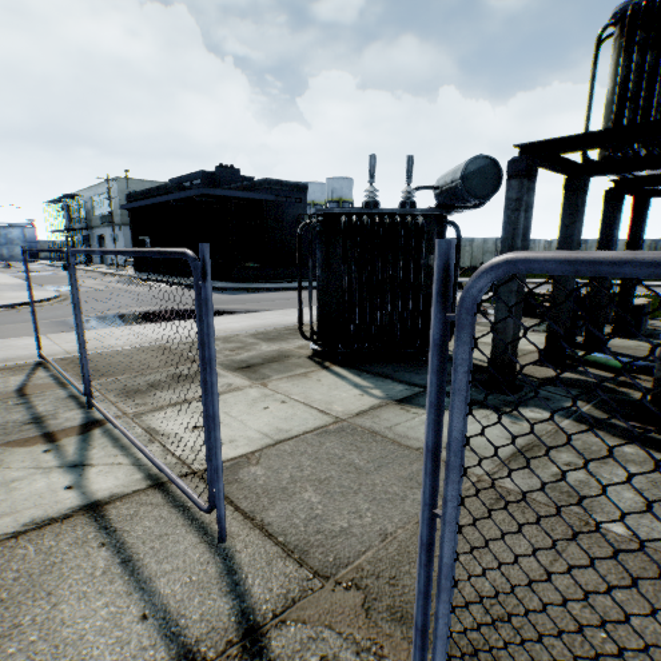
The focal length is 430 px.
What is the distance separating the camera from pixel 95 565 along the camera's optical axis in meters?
2.97

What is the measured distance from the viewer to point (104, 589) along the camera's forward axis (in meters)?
2.75

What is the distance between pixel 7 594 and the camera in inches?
107

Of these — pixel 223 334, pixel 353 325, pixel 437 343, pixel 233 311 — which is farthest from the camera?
pixel 233 311

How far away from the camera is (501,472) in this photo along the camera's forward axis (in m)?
4.25

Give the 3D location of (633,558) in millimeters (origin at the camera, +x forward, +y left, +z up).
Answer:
(3018, -2220, -1672)

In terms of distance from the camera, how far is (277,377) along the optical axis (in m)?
7.49

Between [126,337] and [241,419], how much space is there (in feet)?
22.0

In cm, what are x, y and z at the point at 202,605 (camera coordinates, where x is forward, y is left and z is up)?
(262, 80, -174)

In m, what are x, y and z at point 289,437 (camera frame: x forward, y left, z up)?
(5.06, 0.49, -1.28)

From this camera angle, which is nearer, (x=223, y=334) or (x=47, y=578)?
(x=47, y=578)

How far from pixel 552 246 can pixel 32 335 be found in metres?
50.1

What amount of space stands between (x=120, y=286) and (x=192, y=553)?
28.1 meters

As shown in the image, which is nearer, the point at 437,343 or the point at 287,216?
the point at 437,343

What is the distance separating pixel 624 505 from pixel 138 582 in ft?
13.1

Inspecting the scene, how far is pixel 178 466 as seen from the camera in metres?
4.36

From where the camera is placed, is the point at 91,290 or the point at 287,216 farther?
the point at 287,216

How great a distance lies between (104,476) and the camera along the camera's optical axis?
13.7 ft

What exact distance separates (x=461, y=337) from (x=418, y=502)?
2756mm

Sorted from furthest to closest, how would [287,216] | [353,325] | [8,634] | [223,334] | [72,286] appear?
[287,216] → [223,334] → [353,325] → [72,286] → [8,634]

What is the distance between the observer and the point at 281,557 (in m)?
3.04

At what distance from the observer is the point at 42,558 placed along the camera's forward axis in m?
3.03

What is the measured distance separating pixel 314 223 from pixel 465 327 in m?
7.14
